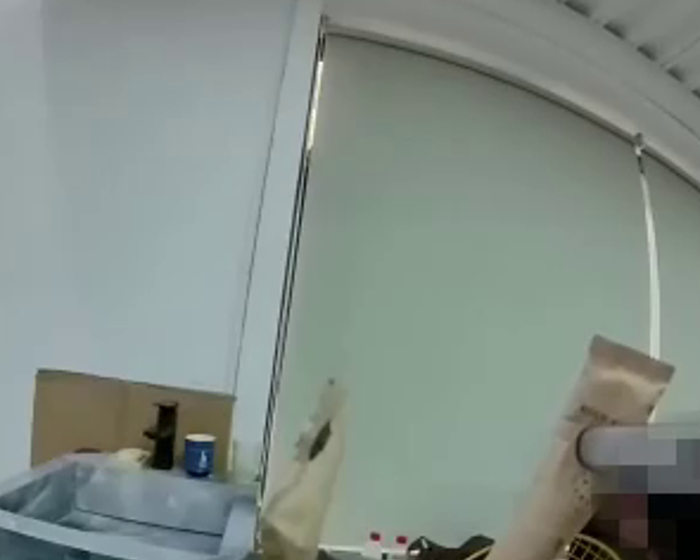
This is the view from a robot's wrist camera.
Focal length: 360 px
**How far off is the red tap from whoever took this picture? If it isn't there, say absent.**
absent

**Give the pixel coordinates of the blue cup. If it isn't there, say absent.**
(202, 456)

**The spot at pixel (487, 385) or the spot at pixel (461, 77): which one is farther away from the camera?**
The spot at pixel (461, 77).

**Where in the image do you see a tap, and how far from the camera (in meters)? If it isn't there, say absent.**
(157, 437), 0.72 meters

